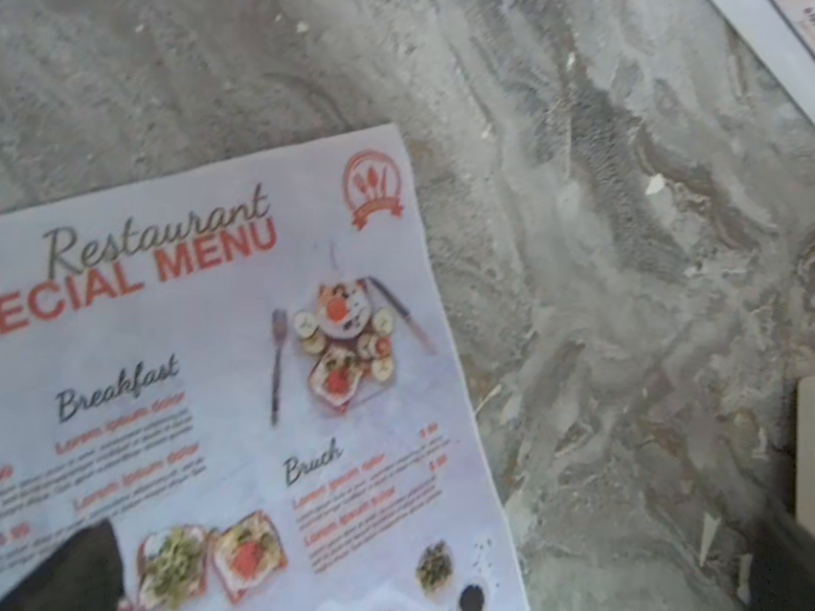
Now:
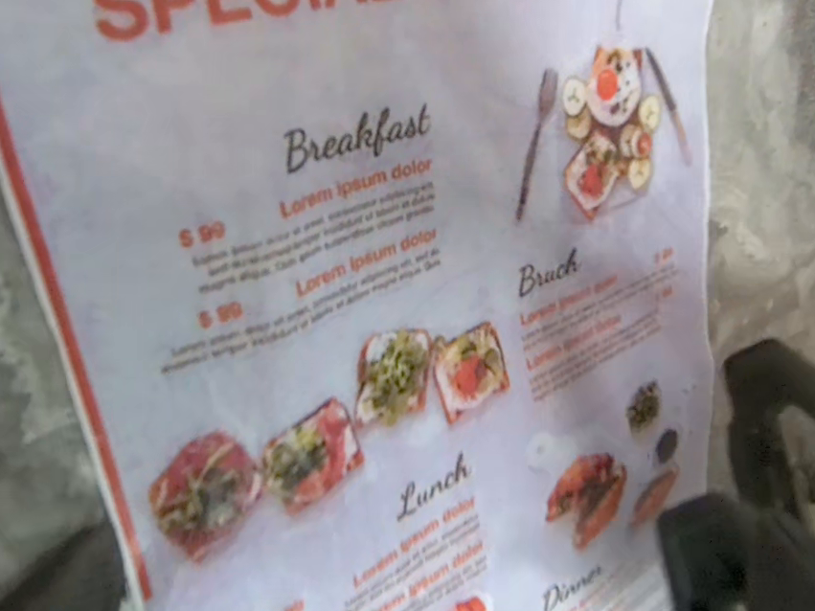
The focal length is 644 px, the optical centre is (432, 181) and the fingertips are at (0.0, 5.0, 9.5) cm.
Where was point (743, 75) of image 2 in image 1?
[561, 236]
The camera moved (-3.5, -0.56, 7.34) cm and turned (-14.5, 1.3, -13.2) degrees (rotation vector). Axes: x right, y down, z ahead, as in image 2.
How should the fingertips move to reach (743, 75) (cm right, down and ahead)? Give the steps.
Same point in image 1: (561, 236)
Lens distortion: small
Corrected for the turn = (561, 236) rotated by (14.5, -1.3, 13.2) degrees = (549, 100)
Parallax in x = 549 − 743 = -194 px
Pixels from centre = 549 − 432 = 117 px
Depth = (focal length × move right − pixels from centre × move ahead) / parallax = (644 × (-3.5) − 117 × 7.34) / (-194) = (-2254 − 858.78) / (-194) = -3112.78 / (-194) = 16.0 cm
Right of the camera ≈ 7.8 cm
Down from the camera ≈ -2.5 cm
From the fingertips = (right, down, depth) − fingertips = (7.8, -2.5, 16.0) − (0.0, 5.0, 9.5) = (7.8, -7.5, 6.5) cm
Between the fingers? no
